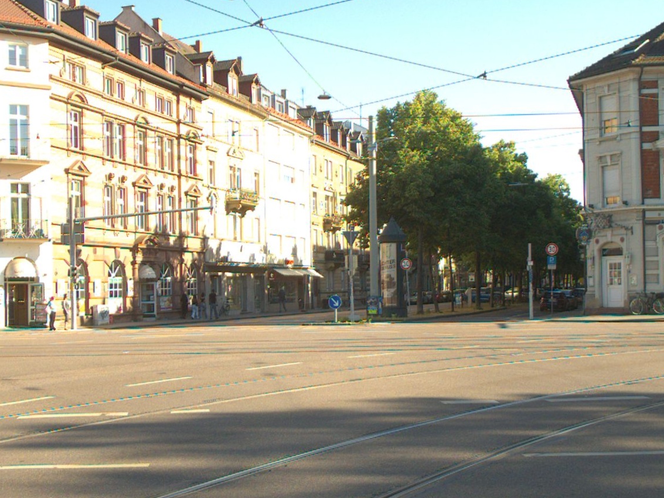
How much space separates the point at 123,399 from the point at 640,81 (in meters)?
38.5

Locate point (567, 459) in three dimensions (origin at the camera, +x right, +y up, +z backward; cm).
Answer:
(196, -168, -798)

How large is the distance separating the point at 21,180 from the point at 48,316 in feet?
21.9

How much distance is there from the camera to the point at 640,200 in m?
45.6

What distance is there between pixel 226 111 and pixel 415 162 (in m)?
20.1

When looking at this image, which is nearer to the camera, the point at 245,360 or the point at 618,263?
the point at 245,360

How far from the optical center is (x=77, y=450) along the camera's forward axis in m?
8.65

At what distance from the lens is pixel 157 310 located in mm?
58041

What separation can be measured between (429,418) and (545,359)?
7.91m

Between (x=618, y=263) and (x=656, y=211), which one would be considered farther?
(x=618, y=263)

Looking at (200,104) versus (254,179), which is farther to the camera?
(254,179)

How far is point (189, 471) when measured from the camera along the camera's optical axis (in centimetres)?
760

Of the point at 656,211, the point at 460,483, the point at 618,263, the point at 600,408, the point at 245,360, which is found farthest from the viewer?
the point at 618,263

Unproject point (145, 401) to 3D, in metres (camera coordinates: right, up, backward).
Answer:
(-2.46, -1.92, -12.29)

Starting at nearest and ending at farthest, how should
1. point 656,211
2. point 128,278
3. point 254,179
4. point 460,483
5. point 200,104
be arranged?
point 460,483 → point 656,211 → point 128,278 → point 200,104 → point 254,179

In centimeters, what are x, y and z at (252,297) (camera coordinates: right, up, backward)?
(-615, -358, -7249)

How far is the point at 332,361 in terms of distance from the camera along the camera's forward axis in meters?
18.0

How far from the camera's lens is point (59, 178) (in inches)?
1924

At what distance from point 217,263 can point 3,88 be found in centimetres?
2188

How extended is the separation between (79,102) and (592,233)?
27.5 m

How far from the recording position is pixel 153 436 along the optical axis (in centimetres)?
936

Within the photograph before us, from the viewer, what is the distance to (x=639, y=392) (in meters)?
12.4

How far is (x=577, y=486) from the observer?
23.0 feet
